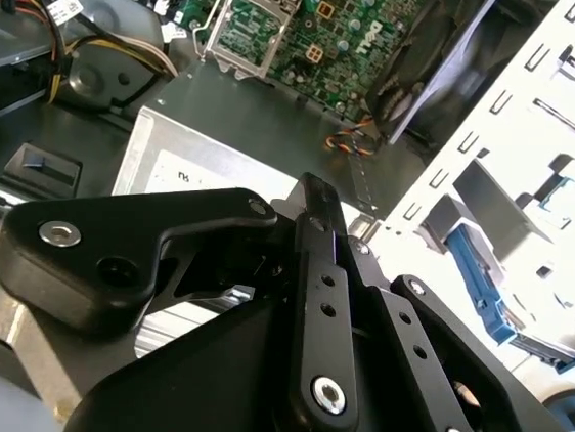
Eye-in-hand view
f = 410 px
What's the straight distance from the spot at pixel (400,173) over to the spot at pixel (220,328), in inches?
Answer:
7.2
Measure how far the spot at pixel (434,384) and the spot at pixel (100,259) are from each other. I need it in inches.
Answer:
2.5
Please estimate how far the spot at pixel (377,24) lies from the spot at pixel (548,109). I need it in inches.
Answer:
6.5
